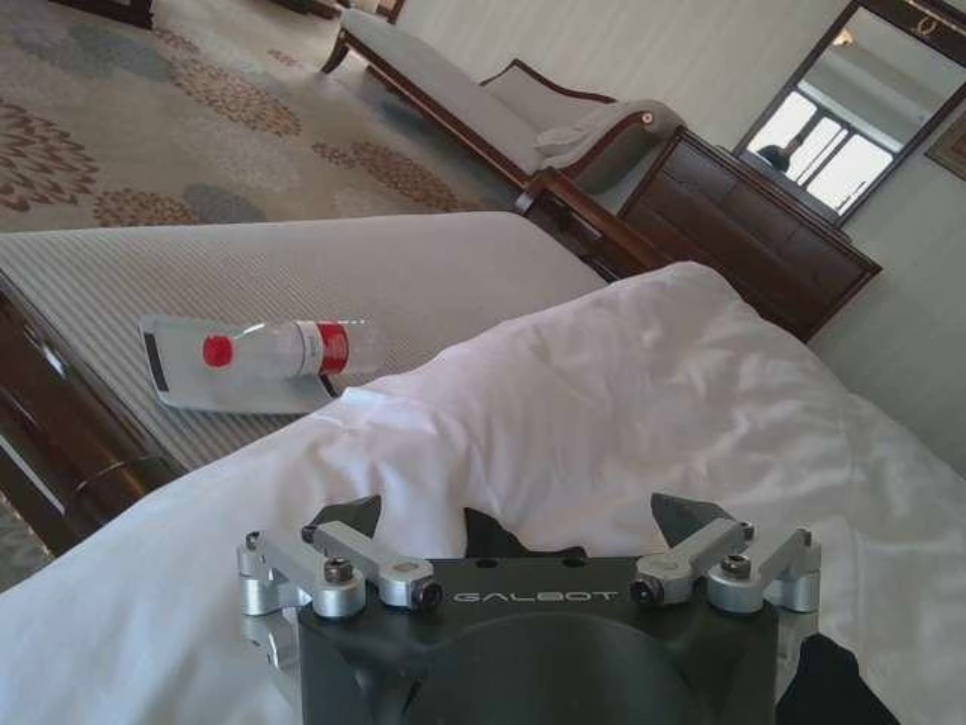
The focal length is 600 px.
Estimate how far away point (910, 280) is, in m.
3.027
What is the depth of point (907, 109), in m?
2.855
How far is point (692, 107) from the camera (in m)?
3.281
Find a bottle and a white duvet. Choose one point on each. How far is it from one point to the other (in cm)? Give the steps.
Bottle: at (296, 348), depth ≈ 64.4 cm
White duvet: at (598, 401), depth ≈ 63.1 cm
Gap in the image plane ≈ 32.9 cm
Depth gap = 64.4 − 63.1 = 1.3 cm
Straight-line distance = √(gap in the image plane² + depth gap²) = √(32.9² + 1.3²) = 32.9 cm
